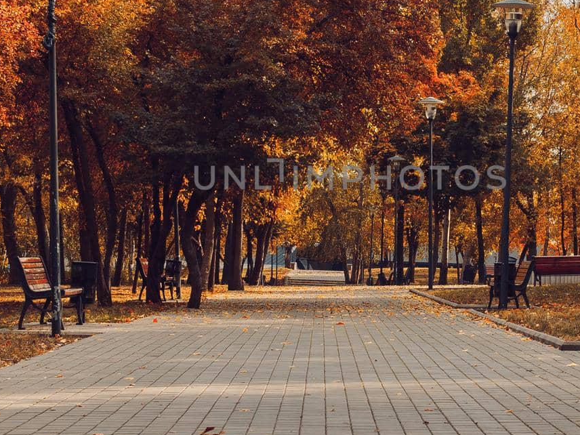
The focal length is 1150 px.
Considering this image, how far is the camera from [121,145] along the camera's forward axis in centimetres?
3002

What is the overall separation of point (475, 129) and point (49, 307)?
1033 inches

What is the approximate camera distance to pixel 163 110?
28158 mm

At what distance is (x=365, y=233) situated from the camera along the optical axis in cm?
6254

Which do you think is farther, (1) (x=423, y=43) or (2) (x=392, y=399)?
(1) (x=423, y=43)

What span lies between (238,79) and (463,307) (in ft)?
24.9

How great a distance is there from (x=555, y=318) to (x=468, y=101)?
25776mm

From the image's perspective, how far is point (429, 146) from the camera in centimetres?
4080

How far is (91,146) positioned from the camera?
3337 centimetres

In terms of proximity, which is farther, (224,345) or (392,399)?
(224,345)

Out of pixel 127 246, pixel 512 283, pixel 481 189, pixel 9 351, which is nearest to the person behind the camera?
pixel 9 351

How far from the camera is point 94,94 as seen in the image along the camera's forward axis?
26.7 metres

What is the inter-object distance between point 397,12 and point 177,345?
14627 mm

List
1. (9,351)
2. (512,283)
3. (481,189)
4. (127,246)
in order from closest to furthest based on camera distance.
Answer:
(9,351)
(512,283)
(481,189)
(127,246)

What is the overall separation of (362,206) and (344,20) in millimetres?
28974

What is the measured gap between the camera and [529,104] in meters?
50.1

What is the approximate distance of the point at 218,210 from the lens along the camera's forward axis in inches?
1416

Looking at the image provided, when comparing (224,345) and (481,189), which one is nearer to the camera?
(224,345)

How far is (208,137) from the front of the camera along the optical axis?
27283 millimetres

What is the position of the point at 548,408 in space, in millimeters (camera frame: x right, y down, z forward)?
(2295, 1699, 10172)

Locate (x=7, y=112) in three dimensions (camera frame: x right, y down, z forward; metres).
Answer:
(-6.34, -2.36, 26.09)

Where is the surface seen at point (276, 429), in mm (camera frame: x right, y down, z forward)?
(-106, 1654, 9077)

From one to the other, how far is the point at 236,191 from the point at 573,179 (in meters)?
28.8
